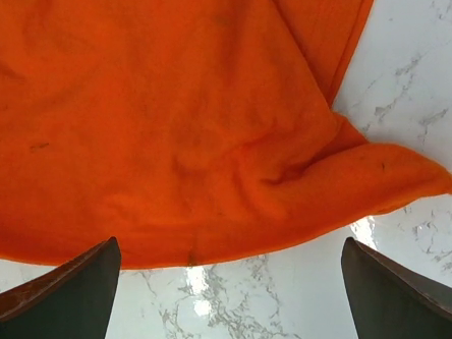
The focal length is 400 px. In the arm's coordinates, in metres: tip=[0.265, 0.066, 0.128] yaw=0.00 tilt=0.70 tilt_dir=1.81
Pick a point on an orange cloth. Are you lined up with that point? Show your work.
Orange cloth: pixel (137, 97)
Where the gripper would land if it went straight down: (263, 198)
Gap right in the image ≈ -0.084 m
Gap up in the image ≈ 0.063 m
Image right, in the arm's axes = (cos(yaw), sin(yaw)) = (cos(0.00), sin(0.00)) = (1.000, 0.000)
Image up, in the arm's axes = (-sin(yaw), cos(yaw)) = (0.000, 1.000)
Move = gap right * image right + gap up * image up = -0.084 * (1.000, 0.000) + 0.063 * (0.000, 1.000) = (-0.084, 0.063) m
Target = tip + move = (0.265, 0.066) + (-0.084, 0.063) = (0.181, 0.129) m
Distance to move = sqrt((-0.084)^2 + 0.063^2) = 0.105 m
Lined up (within 0.02 m)? 0.105 >= 0.02, so no
